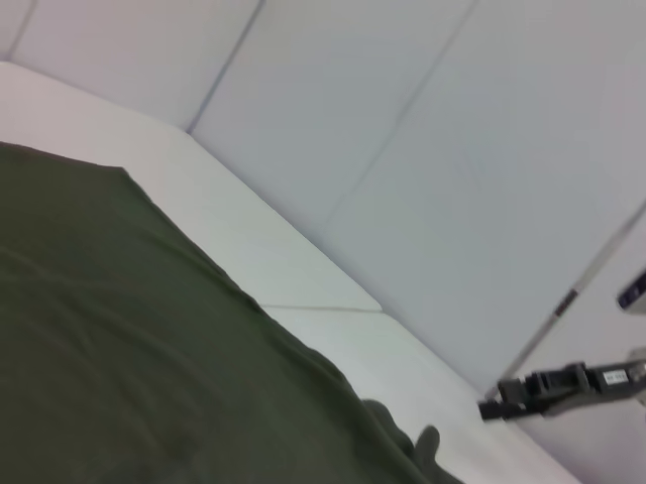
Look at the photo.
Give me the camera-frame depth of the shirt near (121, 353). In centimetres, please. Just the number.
45.2
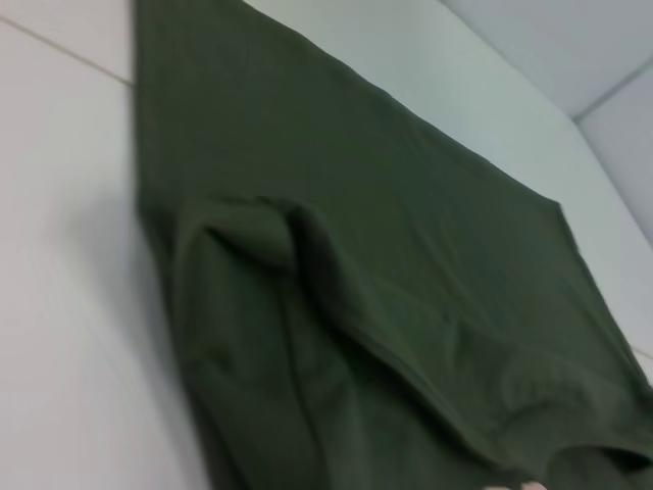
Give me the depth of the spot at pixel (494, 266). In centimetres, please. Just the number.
48.9
